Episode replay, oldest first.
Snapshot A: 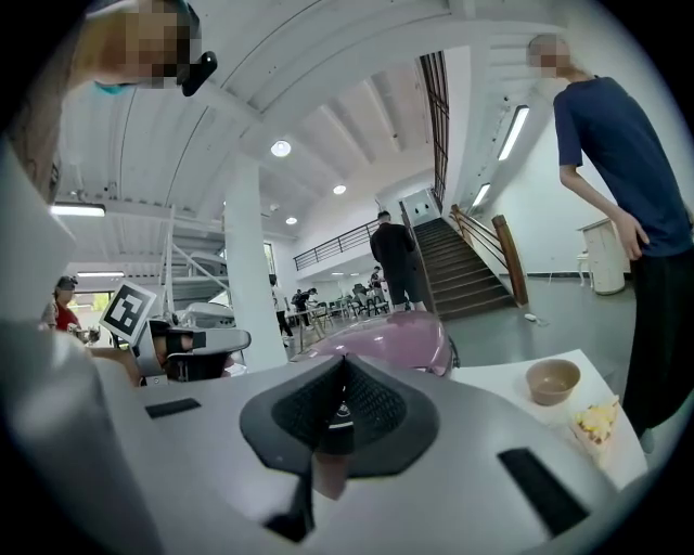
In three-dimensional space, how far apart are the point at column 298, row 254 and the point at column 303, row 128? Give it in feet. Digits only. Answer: 18.2
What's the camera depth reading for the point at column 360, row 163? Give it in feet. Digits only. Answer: 20.0
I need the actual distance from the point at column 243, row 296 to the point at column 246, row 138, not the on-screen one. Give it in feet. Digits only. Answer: 5.1
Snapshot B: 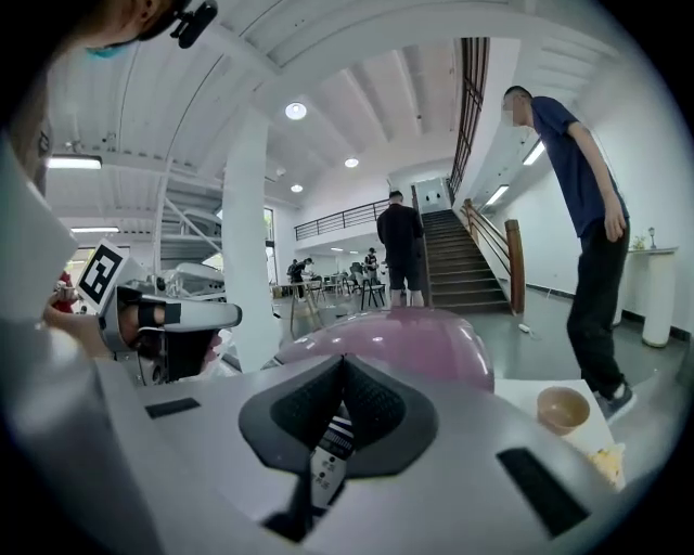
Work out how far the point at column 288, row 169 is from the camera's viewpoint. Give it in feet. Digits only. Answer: 20.3
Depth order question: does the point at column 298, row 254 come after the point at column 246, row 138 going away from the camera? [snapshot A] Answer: yes
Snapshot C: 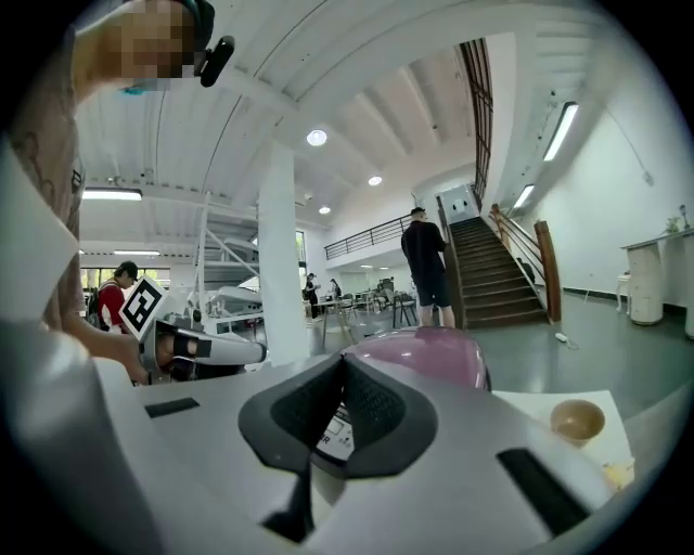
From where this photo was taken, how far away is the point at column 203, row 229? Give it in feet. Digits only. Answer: 3.1
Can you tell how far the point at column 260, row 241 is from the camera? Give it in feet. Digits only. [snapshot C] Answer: 4.1
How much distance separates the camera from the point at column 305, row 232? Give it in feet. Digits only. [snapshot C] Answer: 26.5
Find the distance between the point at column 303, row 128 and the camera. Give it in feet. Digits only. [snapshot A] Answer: 12.8
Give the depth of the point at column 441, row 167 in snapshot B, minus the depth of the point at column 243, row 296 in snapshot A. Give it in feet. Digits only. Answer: 13.9
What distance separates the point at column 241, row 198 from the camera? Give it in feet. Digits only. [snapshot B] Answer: 3.3
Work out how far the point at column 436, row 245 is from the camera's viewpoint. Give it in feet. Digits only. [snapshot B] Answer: 12.2
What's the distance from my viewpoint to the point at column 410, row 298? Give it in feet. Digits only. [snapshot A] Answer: 6.0
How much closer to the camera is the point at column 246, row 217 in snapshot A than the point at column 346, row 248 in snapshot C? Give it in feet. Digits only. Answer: 22.3
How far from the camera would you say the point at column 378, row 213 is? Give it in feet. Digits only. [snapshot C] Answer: 23.1
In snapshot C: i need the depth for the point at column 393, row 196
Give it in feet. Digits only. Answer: 21.7
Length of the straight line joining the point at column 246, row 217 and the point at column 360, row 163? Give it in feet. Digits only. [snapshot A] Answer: 21.7
